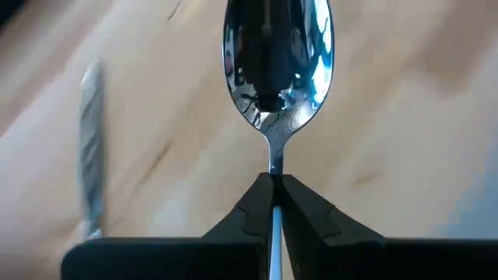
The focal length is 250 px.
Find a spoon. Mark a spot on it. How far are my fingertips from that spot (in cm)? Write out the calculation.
Where the fingertips would meet: pixel (274, 186), depth: about 11.0 cm
Spoon: pixel (277, 70), depth: about 10.1 cm
Ahead = object depth - fingertip depth = 10.1 - 11.0 = -0.9 cm
Right of the fingertips: about 0.0 cm
Down from the fingertips: about -4.8 cm
Distance = sqrt(ahead^2 + right^2 + down^2) = sqrt((-0.9)^2 + 0.0^2 + (-4.8)^2) = 4.9 cm
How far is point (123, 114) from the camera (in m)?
0.192
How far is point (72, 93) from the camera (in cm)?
19.3
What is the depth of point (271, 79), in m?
0.102
